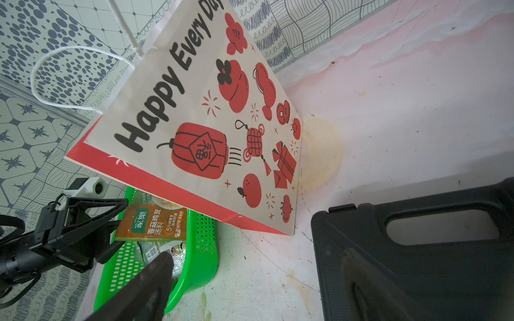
The TCP, moving up or down in the tool frame to center on the bag located at (195, 111), needs to go 5 centimetres up.
The distance from the fingertips to the orange-and-green packet located at (151, 225) is 29 centimetres.
The forward distance from the fingertips along the tool axis to the bag located at (195, 111) is 9 centimetres.
Measured against the claw, the bag located at (195, 111) lies left.
